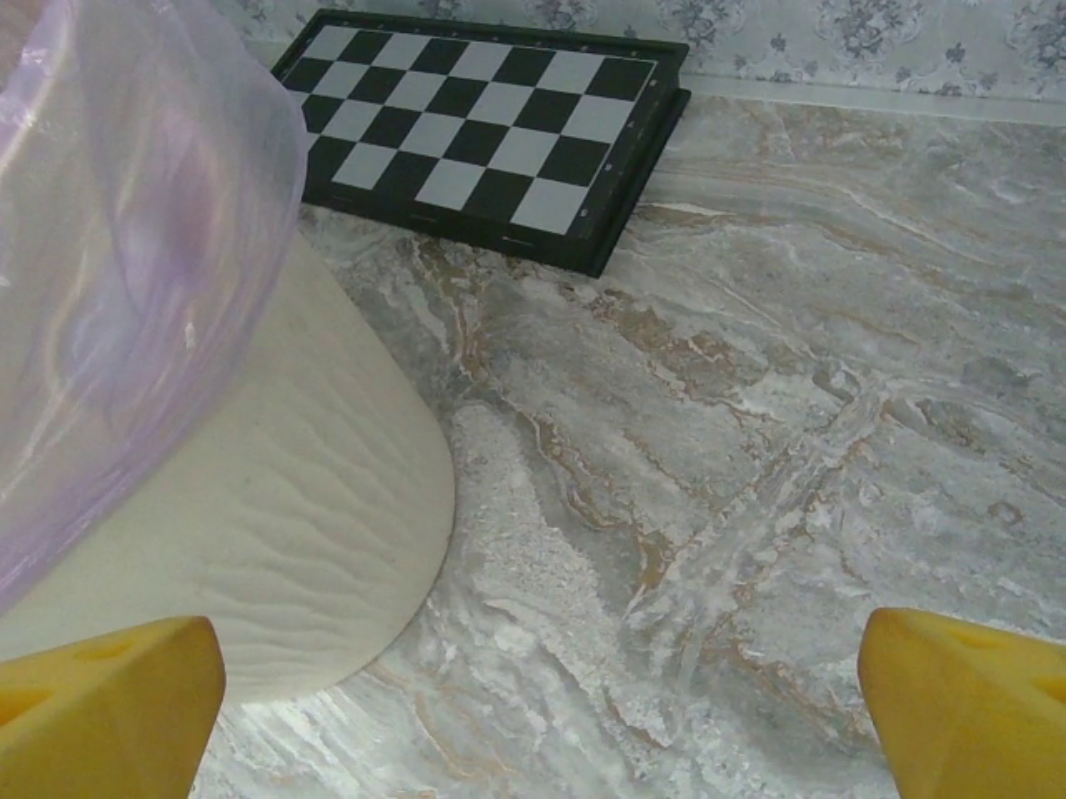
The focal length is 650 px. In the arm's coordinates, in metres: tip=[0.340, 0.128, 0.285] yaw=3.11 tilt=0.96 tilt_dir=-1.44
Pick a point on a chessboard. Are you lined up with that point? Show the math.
Chessboard: pixel (483, 133)
Where the gripper would land if lowered vertically: (665, 720)
Offset right in the picture ~ -0.083 m
Offset up in the picture ~ 0.385 m
Picture right, in the arm's axes = (cos(yaw), sin(yaw)) = (cos(3.11), sin(3.11)) = (-1.000, 0.032)
Picture up, in the arm's axes = (-sin(yaw), cos(yaw)) = (-0.032, -1.000)
Move = offset right * picture right + offset up * picture up = -0.083 * (-1.000, 0.032) + 0.385 * (-0.032, -1.000) = (0.071, -0.388) m
Target = tip + move = (0.340, 0.128) + (0.071, -0.388) = (0.411, -0.260) m
Length of the move = sqrt(0.071**2 + (-0.388)**2) = 0.394 m
Lined up (within 0.02 m)? 0.394 >= 0.02, so no
